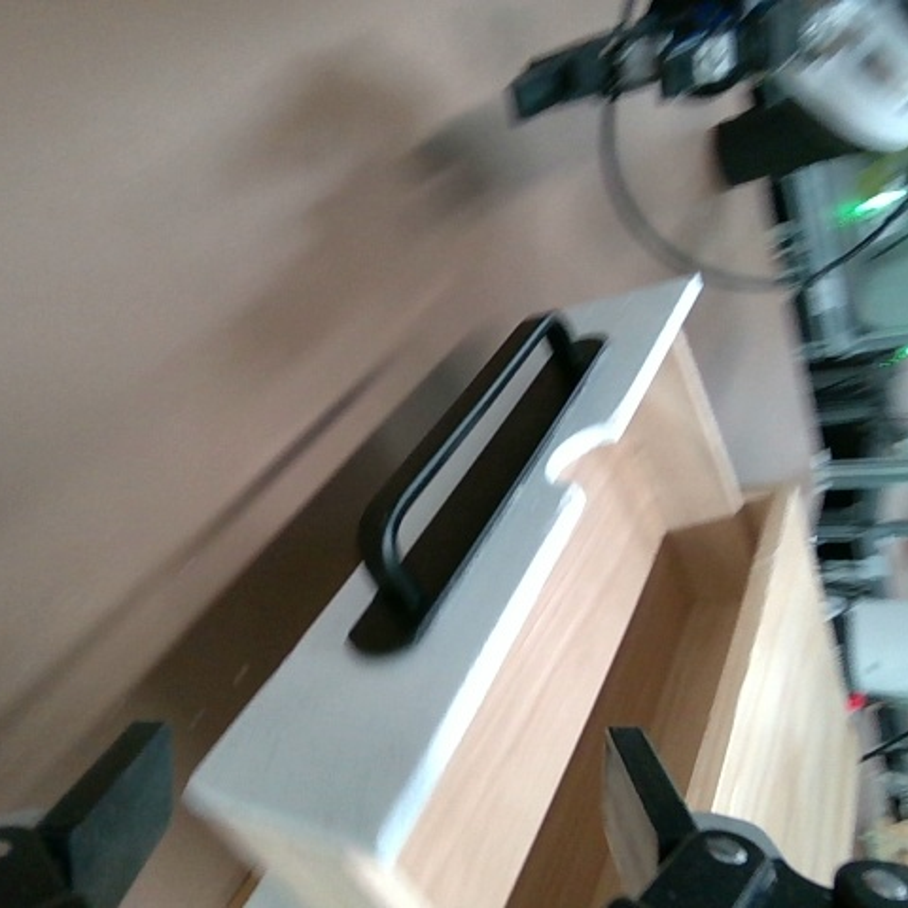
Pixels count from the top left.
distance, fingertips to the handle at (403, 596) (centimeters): 8.6
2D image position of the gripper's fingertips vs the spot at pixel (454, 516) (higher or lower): lower
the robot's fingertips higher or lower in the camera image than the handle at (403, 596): lower
